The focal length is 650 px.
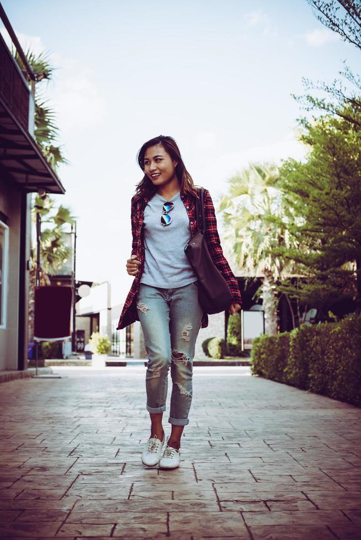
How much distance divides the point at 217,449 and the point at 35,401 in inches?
149

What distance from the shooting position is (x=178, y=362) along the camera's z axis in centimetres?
368

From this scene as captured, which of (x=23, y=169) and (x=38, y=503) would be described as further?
(x=23, y=169)

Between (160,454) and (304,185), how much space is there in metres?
6.36

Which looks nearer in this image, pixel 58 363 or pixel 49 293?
pixel 49 293

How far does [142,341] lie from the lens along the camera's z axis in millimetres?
29578

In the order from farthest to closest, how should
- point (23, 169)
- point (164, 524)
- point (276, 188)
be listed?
point (276, 188) → point (23, 169) → point (164, 524)

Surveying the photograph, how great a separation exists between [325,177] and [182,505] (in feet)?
22.7

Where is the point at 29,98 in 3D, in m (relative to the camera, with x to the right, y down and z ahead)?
(-2.95, -3.35, 12.74)

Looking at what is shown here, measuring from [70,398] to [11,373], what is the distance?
3.74 m

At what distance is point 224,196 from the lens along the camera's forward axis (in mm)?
23281

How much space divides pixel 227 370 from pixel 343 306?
4.11 meters

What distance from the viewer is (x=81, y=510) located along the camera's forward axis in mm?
2725

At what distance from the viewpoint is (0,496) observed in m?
2.94

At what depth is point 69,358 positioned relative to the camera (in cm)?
2759

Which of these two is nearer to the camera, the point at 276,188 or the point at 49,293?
the point at 49,293

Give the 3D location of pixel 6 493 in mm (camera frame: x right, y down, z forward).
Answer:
(-797, 1030, 2990)

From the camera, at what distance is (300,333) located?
992cm

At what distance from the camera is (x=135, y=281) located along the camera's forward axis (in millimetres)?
3688

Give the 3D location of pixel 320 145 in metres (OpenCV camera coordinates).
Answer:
(1.91, -1.70, 8.90)

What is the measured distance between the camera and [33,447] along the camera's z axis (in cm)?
427

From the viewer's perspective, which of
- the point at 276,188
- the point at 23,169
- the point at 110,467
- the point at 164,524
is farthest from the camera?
the point at 276,188

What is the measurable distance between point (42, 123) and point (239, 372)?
895 cm
